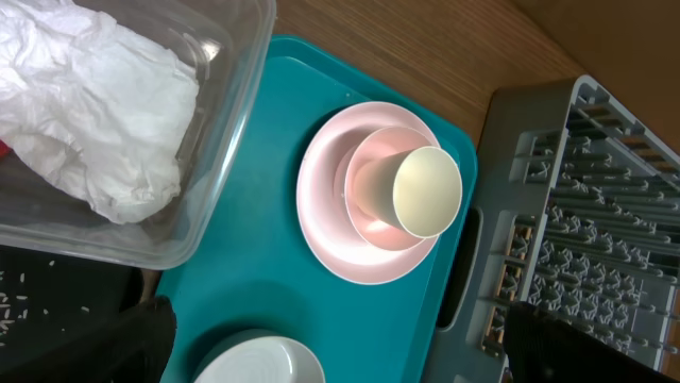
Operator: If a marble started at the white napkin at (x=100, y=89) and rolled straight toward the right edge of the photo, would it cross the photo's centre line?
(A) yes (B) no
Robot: A
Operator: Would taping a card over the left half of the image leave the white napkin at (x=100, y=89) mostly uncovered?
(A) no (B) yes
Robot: A
